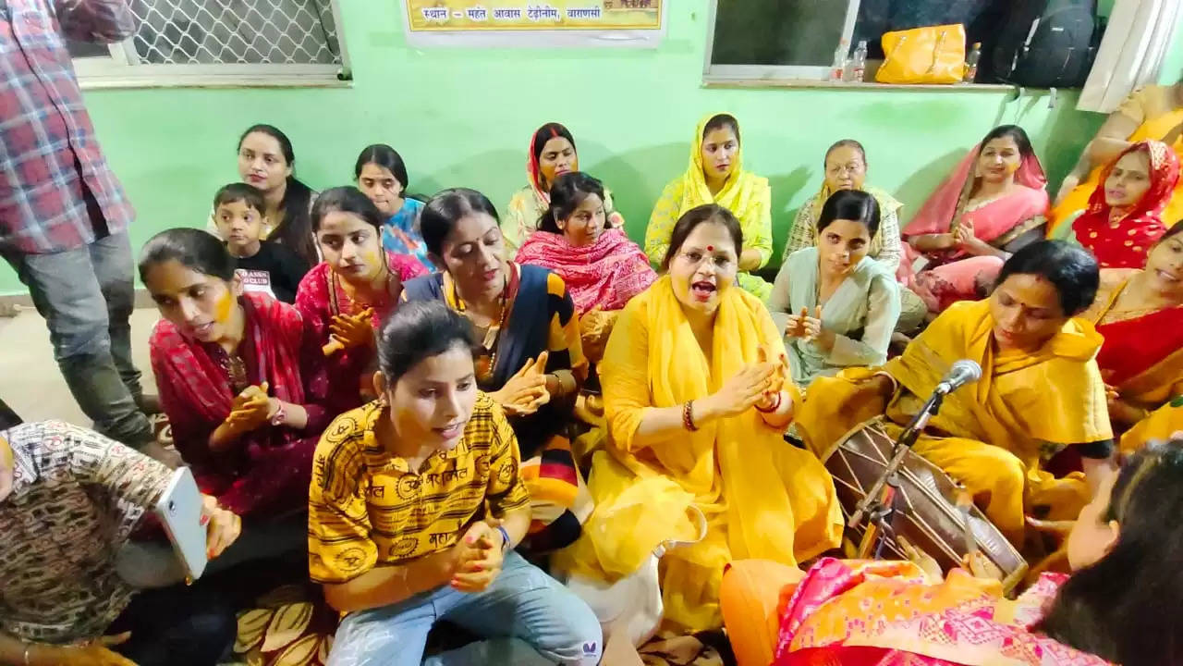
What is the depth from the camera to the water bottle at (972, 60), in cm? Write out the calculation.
Opposite edges: (976, 41), (968, 83)
Actual span parallel to the image plane ~ 23.7 cm
Apparent span = sqrt((976 - 968)**2 + (83 - 41)**2) = 43 px
Focal length ~ 600 px
Depth = focal length * actual span / apparent span = 600 * 23.7 / 43 = 330.7 cm
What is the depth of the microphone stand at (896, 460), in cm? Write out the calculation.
Opposite edges: (946, 381), (853, 527)
Actual span parallel to the image plane ~ 40.4 cm
Apparent span = sqrt((946 - 853)**2 + (527 - 381)**2) = 173 px
Depth = focal length * actual span / apparent span = 600 * 40.4 / 173 = 140.1 cm
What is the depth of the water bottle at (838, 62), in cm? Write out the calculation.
Opposite edges: (843, 37), (834, 81)
Actual span parallel to the image plane ~ 24.5 cm
Apparent span = sqrt((843 - 834)**2 + (81 - 37)**2) = 45 px
Depth = focal length * actual span / apparent span = 600 * 24.5 / 45 = 326.7 cm
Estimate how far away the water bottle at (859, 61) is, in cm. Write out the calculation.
Opposite edges: (860, 40), (855, 82)
Actual span parallel to the image plane ~ 22.9 cm
Apparent span = sqrt((860 - 855)**2 + (82 - 40)**2) = 42 px
Depth = focal length * actual span / apparent span = 600 * 22.9 / 42 = 327.1 cm
